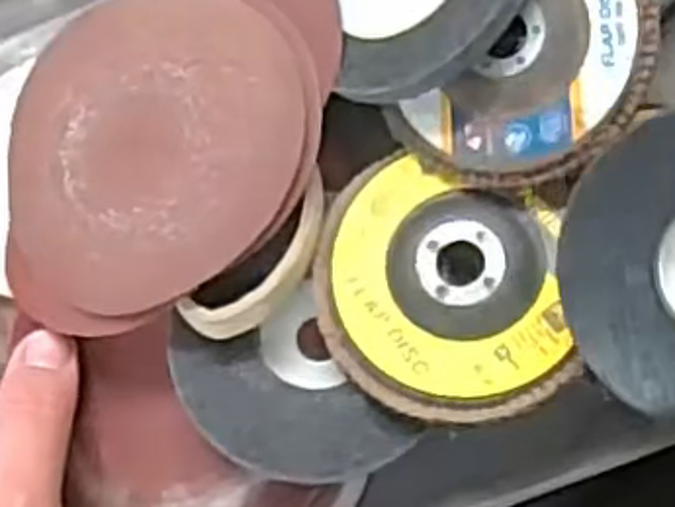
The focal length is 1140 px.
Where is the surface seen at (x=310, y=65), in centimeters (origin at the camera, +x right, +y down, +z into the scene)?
(-0.9, -6.3, 38.2)

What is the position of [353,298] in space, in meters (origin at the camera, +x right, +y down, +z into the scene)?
(0.005, 0.015, 0.374)

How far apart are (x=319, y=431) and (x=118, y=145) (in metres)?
0.12

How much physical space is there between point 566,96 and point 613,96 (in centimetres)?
1.5

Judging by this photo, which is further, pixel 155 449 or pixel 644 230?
pixel 155 449

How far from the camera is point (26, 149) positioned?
1.373 feet

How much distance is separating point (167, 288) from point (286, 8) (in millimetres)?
104

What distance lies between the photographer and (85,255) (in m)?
0.39

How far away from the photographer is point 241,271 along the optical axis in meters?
0.37

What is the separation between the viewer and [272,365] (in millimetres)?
387

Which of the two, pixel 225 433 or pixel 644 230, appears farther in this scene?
pixel 225 433

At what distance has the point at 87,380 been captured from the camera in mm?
410

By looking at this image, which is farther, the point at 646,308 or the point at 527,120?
the point at 527,120

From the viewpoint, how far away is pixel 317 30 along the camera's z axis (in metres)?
0.39

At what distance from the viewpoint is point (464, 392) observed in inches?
14.07

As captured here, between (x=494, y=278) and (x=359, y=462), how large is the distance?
0.239 ft

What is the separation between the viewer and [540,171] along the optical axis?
1.197ft

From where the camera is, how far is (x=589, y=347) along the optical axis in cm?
33.8

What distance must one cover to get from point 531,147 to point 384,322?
7.4 cm

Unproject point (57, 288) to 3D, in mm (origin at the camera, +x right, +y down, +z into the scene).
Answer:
(-95, 12, 396)
